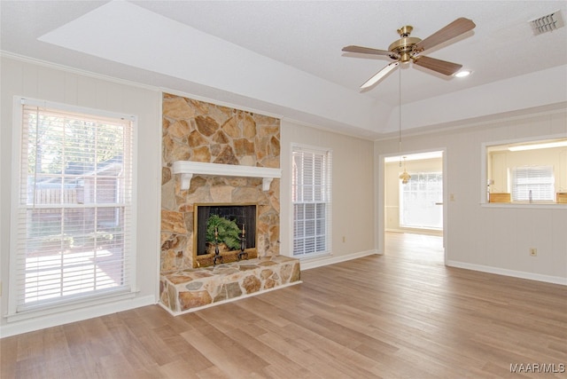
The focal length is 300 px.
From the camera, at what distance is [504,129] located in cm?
500

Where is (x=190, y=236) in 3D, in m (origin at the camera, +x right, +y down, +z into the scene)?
(-1.18, 0.60, 3.87)

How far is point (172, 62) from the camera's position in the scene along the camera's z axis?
10.4ft

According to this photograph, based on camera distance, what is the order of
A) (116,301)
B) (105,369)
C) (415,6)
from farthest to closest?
(116,301), (415,6), (105,369)

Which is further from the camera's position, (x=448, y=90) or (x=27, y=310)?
(x=448, y=90)

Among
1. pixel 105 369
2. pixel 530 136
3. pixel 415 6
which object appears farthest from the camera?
pixel 530 136

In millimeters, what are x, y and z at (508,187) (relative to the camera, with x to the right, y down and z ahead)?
(5384, -42, 7305)

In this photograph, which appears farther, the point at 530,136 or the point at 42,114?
the point at 530,136

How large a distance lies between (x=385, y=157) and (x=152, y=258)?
200 inches

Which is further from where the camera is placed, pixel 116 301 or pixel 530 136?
pixel 530 136

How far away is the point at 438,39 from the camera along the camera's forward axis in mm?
2354

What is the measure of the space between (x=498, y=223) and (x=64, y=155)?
616 cm

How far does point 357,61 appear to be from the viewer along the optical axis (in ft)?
12.4

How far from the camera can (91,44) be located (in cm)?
271

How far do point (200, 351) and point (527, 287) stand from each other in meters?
4.46

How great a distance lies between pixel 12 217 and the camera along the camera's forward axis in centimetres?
276

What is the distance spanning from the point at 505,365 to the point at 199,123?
388 cm

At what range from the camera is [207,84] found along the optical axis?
3525 mm

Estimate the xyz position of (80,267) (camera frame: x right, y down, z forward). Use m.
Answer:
(-2.07, 0.79, 3.10)

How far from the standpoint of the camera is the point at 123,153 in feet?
11.2

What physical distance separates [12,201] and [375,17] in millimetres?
3716

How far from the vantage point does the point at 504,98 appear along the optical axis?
4402mm

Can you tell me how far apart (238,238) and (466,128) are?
4.39 metres
